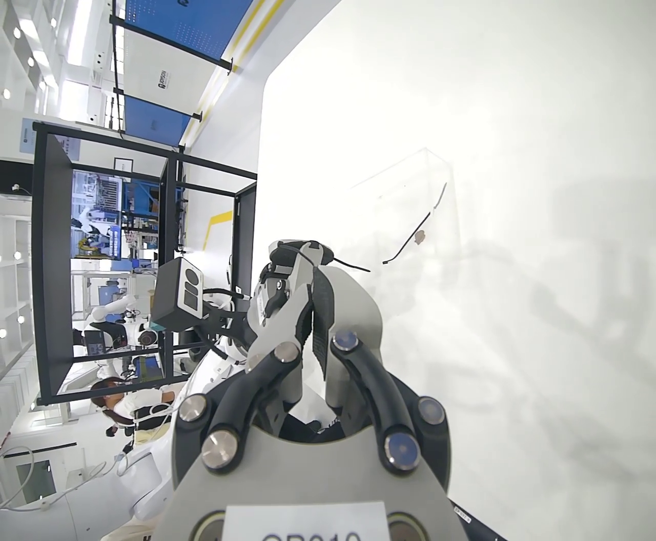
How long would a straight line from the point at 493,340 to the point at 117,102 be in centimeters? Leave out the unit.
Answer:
479.7
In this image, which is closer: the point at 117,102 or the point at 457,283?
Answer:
point at 457,283
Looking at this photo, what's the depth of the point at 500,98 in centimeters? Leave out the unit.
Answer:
18.9
